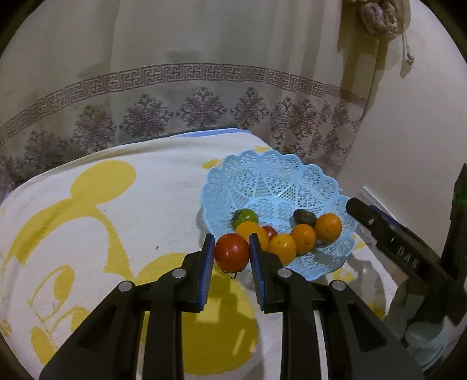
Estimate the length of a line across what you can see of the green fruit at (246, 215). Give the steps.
Actual size ≈ 3.2 cm
Opposite edges: (231, 221), (255, 213)
Size in pixels = √((255 − 231)² + (221 − 213)²) = 25 px
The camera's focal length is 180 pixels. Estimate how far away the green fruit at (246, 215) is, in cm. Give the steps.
Depth = focal length × actual size / size in pixels = 180 × 3.2 / 25 = 23.0 cm
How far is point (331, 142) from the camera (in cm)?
83.8
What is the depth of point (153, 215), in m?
0.245
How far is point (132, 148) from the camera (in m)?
0.349
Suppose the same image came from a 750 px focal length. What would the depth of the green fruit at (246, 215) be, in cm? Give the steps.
Depth = focal length × actual size / size in pixels = 750 × 3.2 / 25 = 96.0 cm
